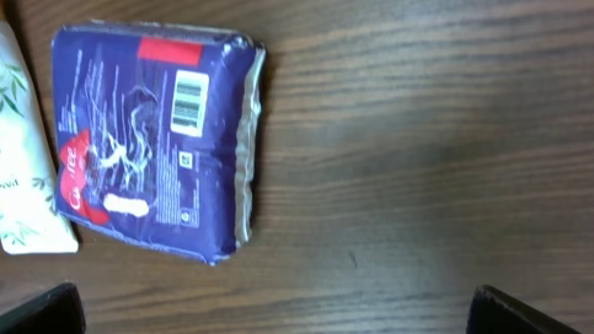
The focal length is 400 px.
When you look at this picture and think about how far things are from the camera, which would you say is nearer, the spot at pixel 396,248 or the spot at pixel 150,107? Tell me briefly.
The spot at pixel 150,107 sits closer.
Between the spot at pixel 95,319 and the spot at pixel 150,107, how far is it? Tell me briefly.
About 22.9 cm apart.
Okay, how far behind the spot at pixel 357,141 does the spot at pixel 138,300 sit? Tell me briefly.
The spot at pixel 138,300 is 7.4 cm farther back.
Find the depth of the spot at pixel 0,244. Tell me briefly.
35.7 cm, roughly.
The spot at pixel 352,74 vs the spot at pixel 95,319, which is nearer the lens? Tell me briefly.
Pretty sure it's the spot at pixel 352,74.
